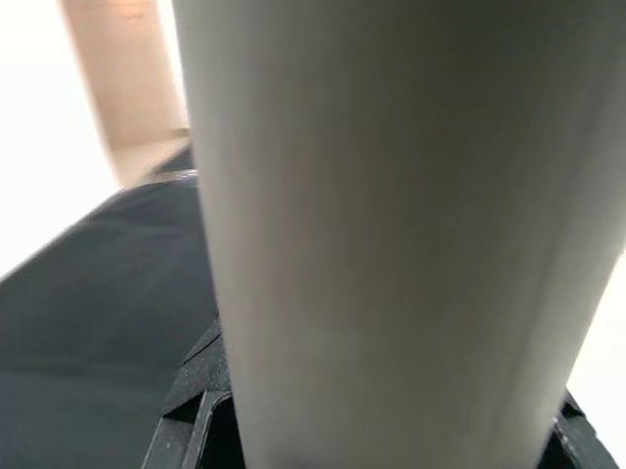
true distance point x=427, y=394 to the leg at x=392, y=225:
2.5 cm
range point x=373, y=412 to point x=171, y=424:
3.2 cm
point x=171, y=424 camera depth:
6.1 cm
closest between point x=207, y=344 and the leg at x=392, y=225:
The leg at x=392, y=225
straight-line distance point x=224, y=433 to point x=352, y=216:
4.1 cm
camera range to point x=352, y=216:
4.3 cm
